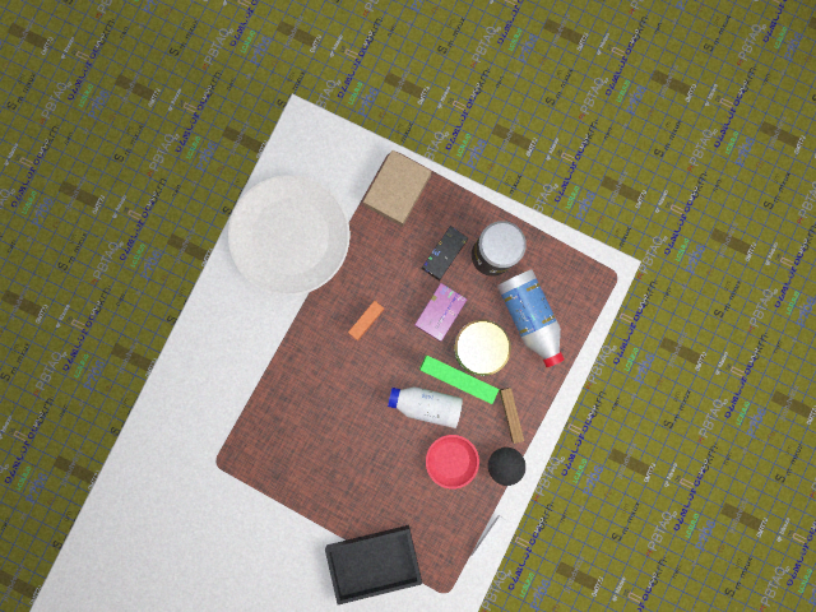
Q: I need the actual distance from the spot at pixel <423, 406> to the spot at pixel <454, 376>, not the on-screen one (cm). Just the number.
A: 7
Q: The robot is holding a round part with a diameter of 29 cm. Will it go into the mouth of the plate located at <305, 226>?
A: no
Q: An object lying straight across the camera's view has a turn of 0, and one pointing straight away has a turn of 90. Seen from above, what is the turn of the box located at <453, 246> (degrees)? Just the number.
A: 56
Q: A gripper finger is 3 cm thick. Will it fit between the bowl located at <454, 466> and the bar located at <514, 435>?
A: yes
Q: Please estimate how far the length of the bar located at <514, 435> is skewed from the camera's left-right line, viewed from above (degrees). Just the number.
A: 77
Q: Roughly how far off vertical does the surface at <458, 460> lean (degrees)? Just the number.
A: 90
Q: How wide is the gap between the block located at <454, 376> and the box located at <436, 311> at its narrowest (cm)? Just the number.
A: 3
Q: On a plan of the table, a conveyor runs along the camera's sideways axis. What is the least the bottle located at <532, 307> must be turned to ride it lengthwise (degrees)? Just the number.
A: 65
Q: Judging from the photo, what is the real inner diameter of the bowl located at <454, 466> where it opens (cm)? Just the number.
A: 7
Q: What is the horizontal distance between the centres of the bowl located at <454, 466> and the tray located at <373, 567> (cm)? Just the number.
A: 19
